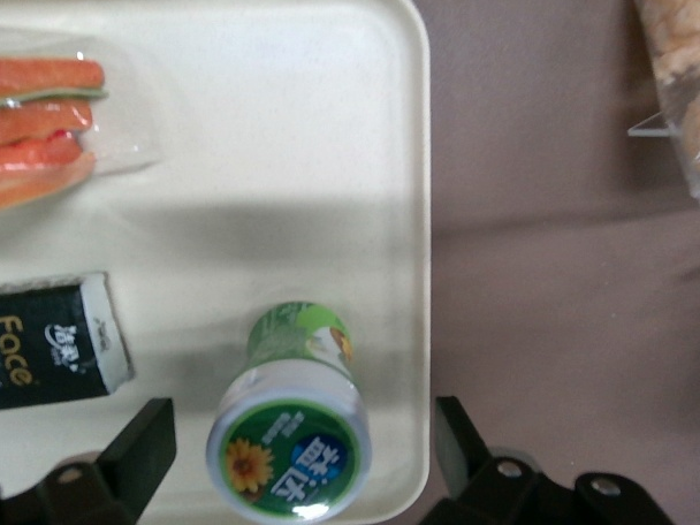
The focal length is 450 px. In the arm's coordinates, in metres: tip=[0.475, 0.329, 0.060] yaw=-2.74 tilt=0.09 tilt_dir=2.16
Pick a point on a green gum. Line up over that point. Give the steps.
Green gum: at (294, 428)
Where the gripper would land: (308, 401)
Offset right in the picture ≈ -0.004 m
Offset up in the picture ≈ -0.001 m
Picture right, in the arm's axes = (cos(yaw), sin(yaw)) = (cos(-2.74), sin(-2.74)) = (-0.920, -0.391)
Picture up, in the arm's axes = (-sin(yaw), cos(yaw)) = (0.391, -0.920)
Move = offset right * picture right + offset up * picture up = -0.004 * (-0.920, -0.391) + (-0.001) * (0.391, -0.920) = (0.003, 0.002) m
New position = tip + move = (0.475, 0.329) + (0.003, 0.002) = (0.478, 0.331) m
Distance to move = sqrt(0.003^2 + 0.002^2) = 0.004 m
Already lined up (within 0.02 m)? 0.004 < 0.02, so yes
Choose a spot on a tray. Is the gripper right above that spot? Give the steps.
Tray: at (309, 111)
Where the gripper would land: (308, 401)
Offset right in the picture ≈ 0.001 m
Offset up in the picture ≈ 0.103 m
Picture right, in the arm's axes = (cos(yaw), sin(yaw)) = (cos(-2.74), sin(-2.74)) = (-0.920, -0.391)
Picture up, in the arm's axes = (-sin(yaw), cos(yaw)) = (0.391, -0.920)
Move = offset right * picture right + offset up * picture up = 0.001 * (-0.920, -0.391) + 0.103 * (0.391, -0.920) = (0.039, -0.095) m
New position = tip + move = (0.475, 0.329) + (0.039, -0.095) = (0.514, 0.234) m
Distance to move = sqrt(0.039^2 + (-0.095)^2) = 0.103 m
Lined up (within 0.02 m)? 0.103 >= 0.02, so no
